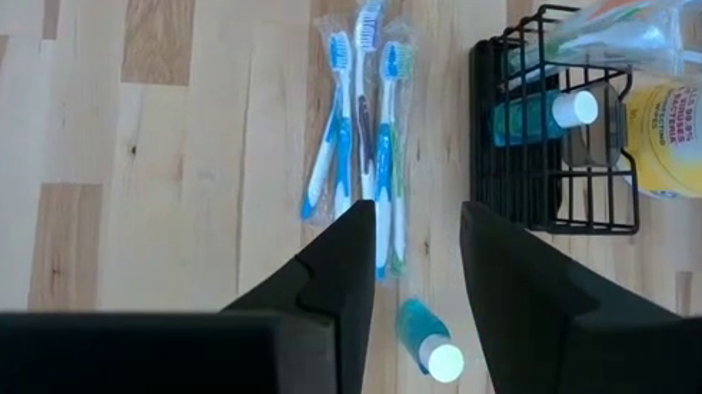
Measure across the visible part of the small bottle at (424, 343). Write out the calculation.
Actual size ≈ 2.8 cm
Edge pixels: (411, 353), (447, 329)
Size in pixels = √((447 − 411)² + (353 − 329)²) = 43 px
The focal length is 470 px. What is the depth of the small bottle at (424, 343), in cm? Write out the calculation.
Depth = focal length × actual size ÷ size in pixels = 470 × 2.8 ÷ 43 = 30.6 cm
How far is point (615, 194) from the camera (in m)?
0.43
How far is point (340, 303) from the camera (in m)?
0.06
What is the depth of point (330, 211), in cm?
35.1
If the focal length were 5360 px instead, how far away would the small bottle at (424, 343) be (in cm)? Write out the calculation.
Depth = focal length × actual size ÷ size in pixels = 5360 × 2.8 ÷ 43 = 349.0 cm
